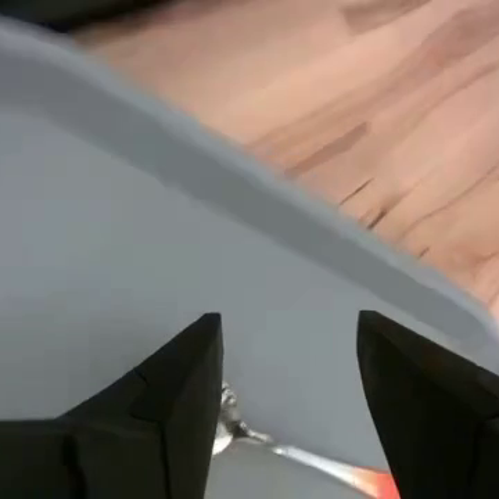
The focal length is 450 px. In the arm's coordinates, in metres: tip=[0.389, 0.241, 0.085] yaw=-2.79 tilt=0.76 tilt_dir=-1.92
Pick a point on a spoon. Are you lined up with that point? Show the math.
Spoon: pixel (347, 476)
Spot straight below the gripper: (161, 340)
Error right in the image ≈ 0.096 m
Error up in the image ≈ -0.065 m
Image right, in the arm's axes = (cos(yaw), sin(yaw)) = (cos(-2.79), sin(-2.79)) = (-0.939, -0.344)
Image up, in the arm's axes = (-sin(yaw), cos(yaw)) = (0.344, -0.939)
Move = error right * image right + error up * image up = 0.096 * (-0.939, -0.344) + (-0.065) * (0.344, -0.939) = (-0.113, 0.028) m
New position = tip + move = (0.389, 0.241) + (-0.113, 0.028) = (0.276, 0.269) m
Length of the move = sqrt((-0.113)^2 + 0.028^2) = 0.116 m
Lined up (within 0.02 m)? 0.116 >= 0.02, so no
